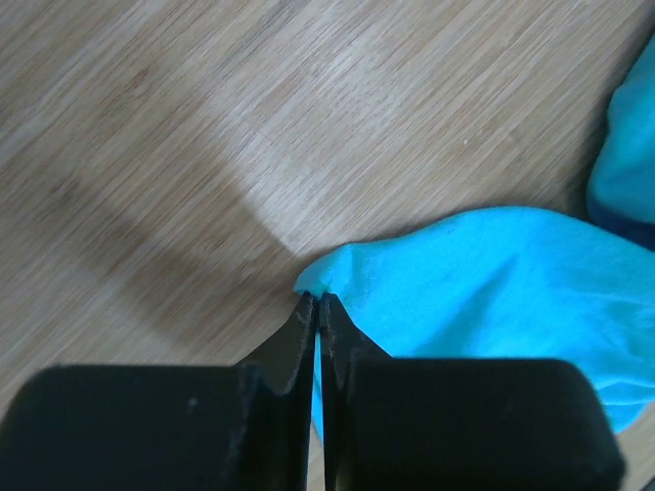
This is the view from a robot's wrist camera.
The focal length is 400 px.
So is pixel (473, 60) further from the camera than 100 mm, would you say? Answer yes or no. yes
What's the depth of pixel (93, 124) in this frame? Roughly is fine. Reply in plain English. Roughly 106 mm.
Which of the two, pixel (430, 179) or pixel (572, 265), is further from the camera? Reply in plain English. I think pixel (572, 265).
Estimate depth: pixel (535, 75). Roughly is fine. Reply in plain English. It's 154 mm away.
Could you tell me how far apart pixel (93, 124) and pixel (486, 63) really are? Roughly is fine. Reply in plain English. Approximately 130 mm.
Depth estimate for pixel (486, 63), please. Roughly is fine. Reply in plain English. Roughly 144 mm.
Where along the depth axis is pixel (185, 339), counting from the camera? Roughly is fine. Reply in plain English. 140 mm.
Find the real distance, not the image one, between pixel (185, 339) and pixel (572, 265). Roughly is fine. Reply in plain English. About 175 mm apart.
